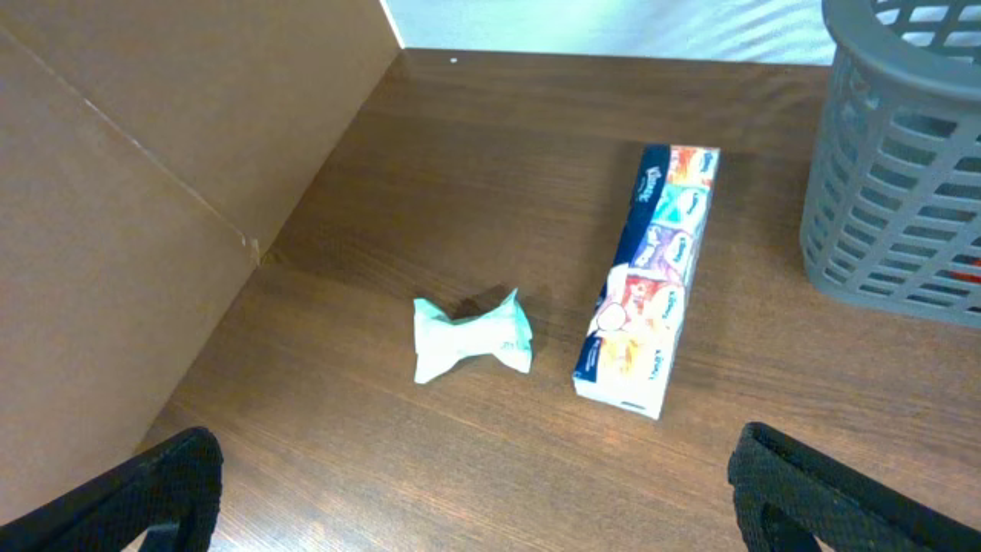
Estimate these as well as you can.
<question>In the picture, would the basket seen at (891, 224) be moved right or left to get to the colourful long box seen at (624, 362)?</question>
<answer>Left.</answer>
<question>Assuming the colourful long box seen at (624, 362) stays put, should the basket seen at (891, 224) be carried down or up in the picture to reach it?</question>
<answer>Down.</answer>
